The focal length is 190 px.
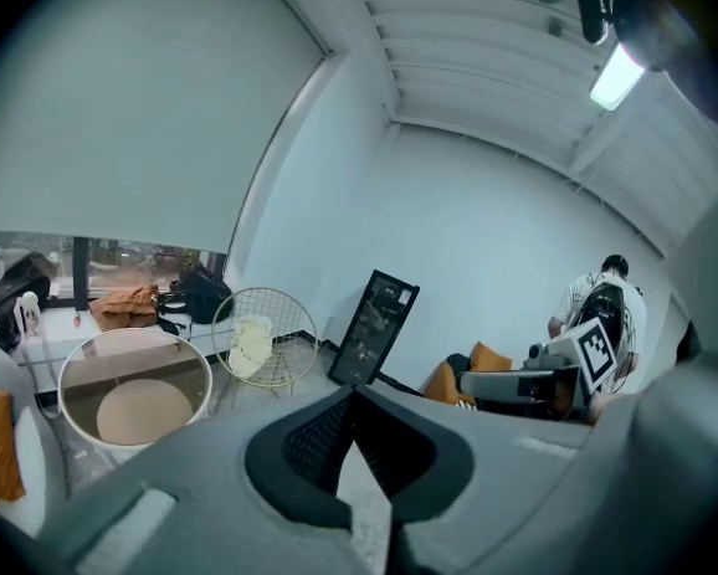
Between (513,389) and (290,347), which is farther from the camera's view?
(290,347)

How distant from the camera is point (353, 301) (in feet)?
6.616

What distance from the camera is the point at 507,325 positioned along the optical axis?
1.512 meters

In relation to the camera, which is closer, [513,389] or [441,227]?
[513,389]

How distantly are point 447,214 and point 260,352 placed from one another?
76.83 inches

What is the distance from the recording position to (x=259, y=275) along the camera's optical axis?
124.0 cm

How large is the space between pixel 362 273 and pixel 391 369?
3.519 ft

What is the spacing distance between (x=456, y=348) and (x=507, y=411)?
175.3 centimetres

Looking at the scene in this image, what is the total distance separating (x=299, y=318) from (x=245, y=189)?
4.323ft

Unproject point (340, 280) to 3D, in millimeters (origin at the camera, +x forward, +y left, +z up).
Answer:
(2061, 199, 83)

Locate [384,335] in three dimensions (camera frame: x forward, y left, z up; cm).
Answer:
(146.6, -20.5, -38.9)

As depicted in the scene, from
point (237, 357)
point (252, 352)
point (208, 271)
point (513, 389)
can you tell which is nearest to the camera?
point (513, 389)

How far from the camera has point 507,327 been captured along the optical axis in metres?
1.511

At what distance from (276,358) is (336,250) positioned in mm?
1262

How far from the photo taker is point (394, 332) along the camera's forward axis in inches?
56.69

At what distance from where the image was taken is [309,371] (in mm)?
1579

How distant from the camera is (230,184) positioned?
3.164 feet

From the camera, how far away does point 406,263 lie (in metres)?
1.846

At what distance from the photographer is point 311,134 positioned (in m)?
1.091

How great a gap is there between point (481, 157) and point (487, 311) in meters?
1.632

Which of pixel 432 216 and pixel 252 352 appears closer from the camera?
pixel 252 352

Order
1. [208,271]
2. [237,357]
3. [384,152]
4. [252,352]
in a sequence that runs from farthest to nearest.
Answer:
[384,152] → [208,271] → [252,352] → [237,357]

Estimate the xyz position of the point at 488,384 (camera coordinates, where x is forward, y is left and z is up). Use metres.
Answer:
(0.156, -0.133, -0.098)
